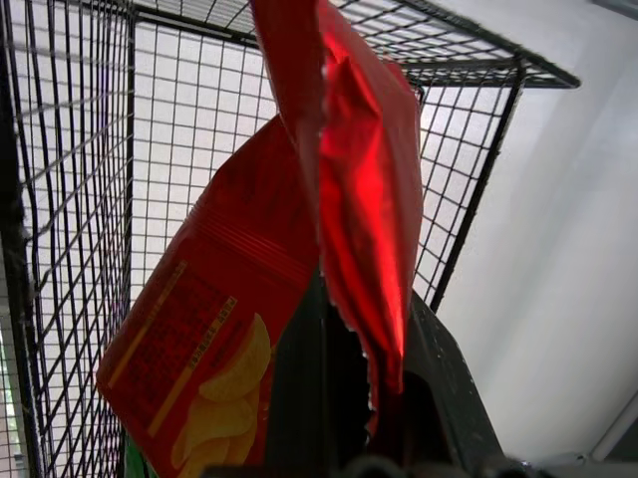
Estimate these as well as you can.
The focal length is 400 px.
### Please verify whether the lens is less than 0.072 metres from the spot at [112, 377]. True or false?
False

### What's the depth to the spot at [448, 362]? [meters] Leave out the unit.
0.072

### I need the actual distance from the spot at [112, 377] to the spot at [448, 362], not the on-screen one. [meters] Leave out the unit.
0.128

### Is the spot at [436, 358] nearer to the camera than the spot at [159, 373], or the other way round?
spot at [436, 358]

### Estimate depth: the spot at [393, 404]. [meters] Leave out the unit.
0.065

### Based on this photo, what's the distance between the spot at [436, 358] and the spot at [199, 352]? [meters] Leave out the unit.
0.086

### Say the depth of the spot at [184, 364]. [meters] Leave out the unit.
0.130

### Checking: how far is the spot at [199, 352] from my camera right now? [meters] Leave out the unit.
0.129

